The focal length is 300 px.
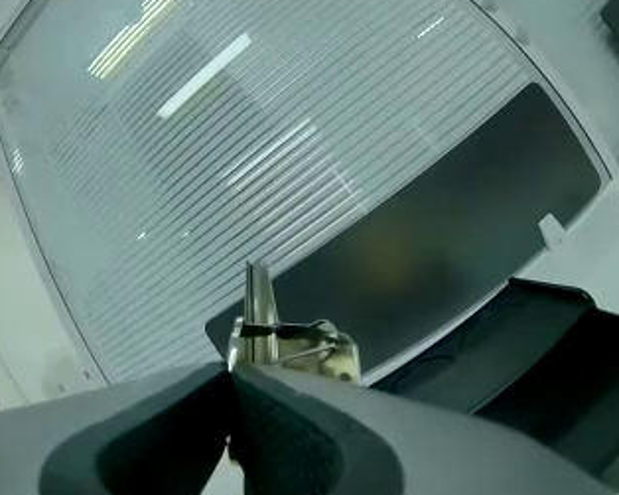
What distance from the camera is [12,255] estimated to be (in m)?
1.411

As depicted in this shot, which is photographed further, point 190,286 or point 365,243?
point 190,286

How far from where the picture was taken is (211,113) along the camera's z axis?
57.4 cm

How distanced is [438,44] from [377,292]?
493 mm

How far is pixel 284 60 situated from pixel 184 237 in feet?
1.433

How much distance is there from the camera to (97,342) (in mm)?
642

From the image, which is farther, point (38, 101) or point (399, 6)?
point (38, 101)

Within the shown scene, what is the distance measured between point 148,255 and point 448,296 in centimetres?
61.4

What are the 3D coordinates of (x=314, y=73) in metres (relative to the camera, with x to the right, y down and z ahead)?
(0.023, -0.345, 0.548)

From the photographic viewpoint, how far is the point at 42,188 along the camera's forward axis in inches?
24.83

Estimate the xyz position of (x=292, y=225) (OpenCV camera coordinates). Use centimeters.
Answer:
(-3.1, -4.2, 57.7)

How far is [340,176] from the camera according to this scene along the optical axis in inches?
22.10

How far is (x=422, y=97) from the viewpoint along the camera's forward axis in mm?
532

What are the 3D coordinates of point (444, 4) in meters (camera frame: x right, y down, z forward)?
(0.310, -0.482, 0.506)

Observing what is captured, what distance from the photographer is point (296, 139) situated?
22.18 inches

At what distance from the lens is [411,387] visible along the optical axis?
0.337 metres

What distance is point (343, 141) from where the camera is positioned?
21.83 inches

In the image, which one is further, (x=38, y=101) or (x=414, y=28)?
(x=38, y=101)

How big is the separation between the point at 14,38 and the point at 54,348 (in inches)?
70.25

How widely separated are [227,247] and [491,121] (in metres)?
0.552

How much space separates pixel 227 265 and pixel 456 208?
44.0 cm
